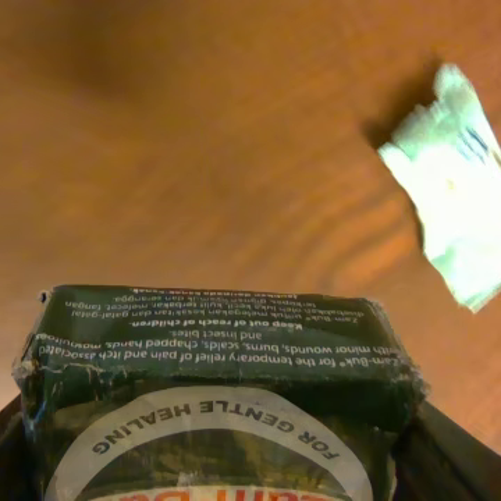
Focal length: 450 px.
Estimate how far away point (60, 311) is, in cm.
7.5
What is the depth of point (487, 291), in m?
0.272
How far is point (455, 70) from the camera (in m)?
0.261
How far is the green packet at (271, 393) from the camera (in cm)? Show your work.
Actual size ~ 5.8 cm
Edges: (21, 393), (423, 393)
Size in pixels = 423 - 21 = 402 px
Depth = focal length * actual size / size in pixels = 450 * 5.8 / 402 = 6.5 cm
